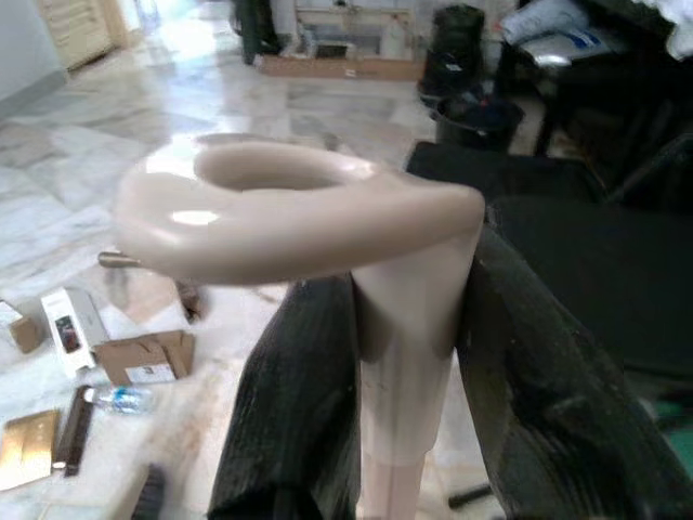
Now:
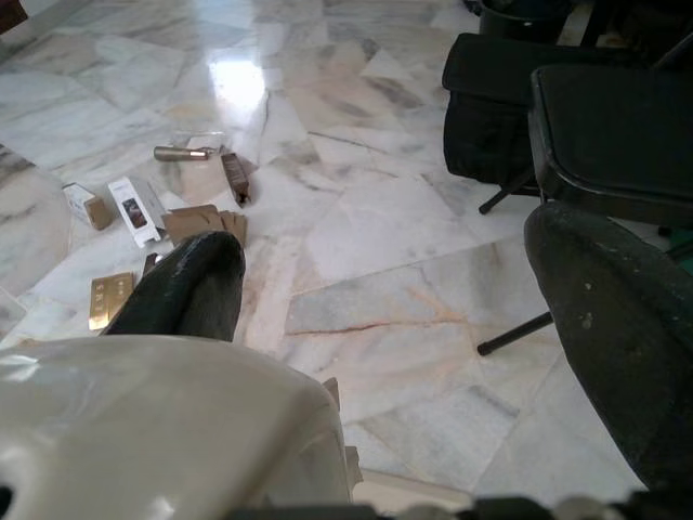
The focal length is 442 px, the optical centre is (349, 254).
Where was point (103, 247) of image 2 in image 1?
[26, 375]
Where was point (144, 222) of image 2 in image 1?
[78, 346]
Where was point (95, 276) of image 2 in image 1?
[11, 416]
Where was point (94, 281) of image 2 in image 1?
[9, 423]
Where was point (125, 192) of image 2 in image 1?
[60, 308]
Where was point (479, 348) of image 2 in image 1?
[450, 501]
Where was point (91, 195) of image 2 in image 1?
[18, 315]
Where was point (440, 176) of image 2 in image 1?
hidden
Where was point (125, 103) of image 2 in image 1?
[74, 200]
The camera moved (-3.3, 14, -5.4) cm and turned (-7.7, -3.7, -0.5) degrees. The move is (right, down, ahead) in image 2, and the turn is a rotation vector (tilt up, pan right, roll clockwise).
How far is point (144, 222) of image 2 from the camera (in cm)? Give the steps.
In image 1: (78, 346)
Lens distortion: small
Without the rotation = (78, 346) rotated by (7.7, 3.7, 0.5) degrees = (120, 281)
Disparity in y = 281 - 222 = 59 px
Pixels from centre = 281 - 254 = 27 px
Depth = (focal length * move down - pixels from centre * move ahead) / disparity = (442 * 14 - 27 * (-5.4)) / 59 = (6188 - (-145.8)) / 59 = 6333.8 / 59 = 107.4 cm
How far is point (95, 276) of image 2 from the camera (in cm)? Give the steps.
In image 1: (11, 416)
Lens distortion: small
Without the rotation = (11, 416) rotated by (7.7, 3.7, 0.5) degrees = (64, 343)
Disparity in y = 343 - 276 = 67 px
Pixels from centre = 343 - 254 = 89 px
Depth = (focal length * move down - pixels from centre * move ahead) / disparity = (442 * 14 - 89 * (-5.4)) / 67 = (6188 - (-480.6)) / 67 = 6668.6 / 67 = 99.5 cm
